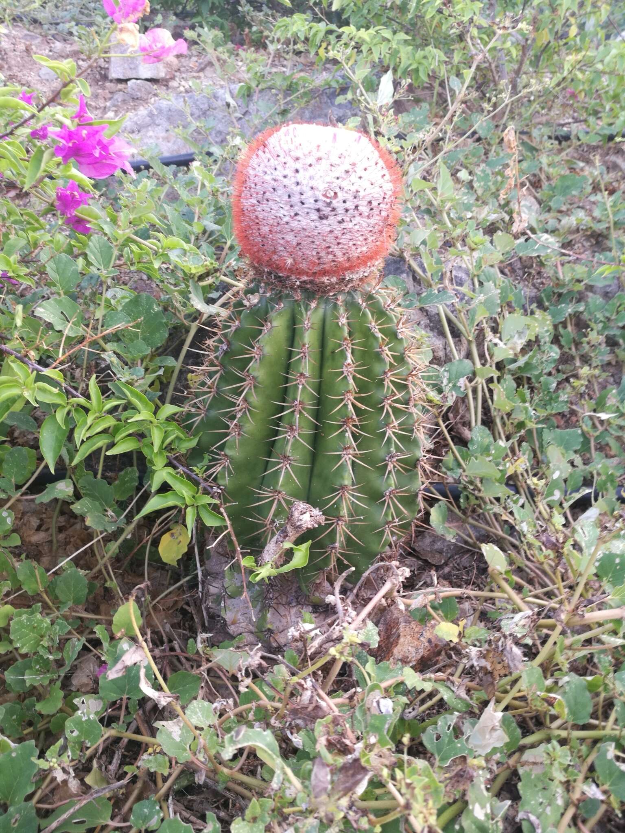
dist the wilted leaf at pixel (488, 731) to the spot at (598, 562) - 0.138 metres
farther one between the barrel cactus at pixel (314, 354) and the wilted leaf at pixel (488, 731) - The barrel cactus
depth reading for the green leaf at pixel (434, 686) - 0.574 metres
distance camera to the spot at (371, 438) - 0.658 metres
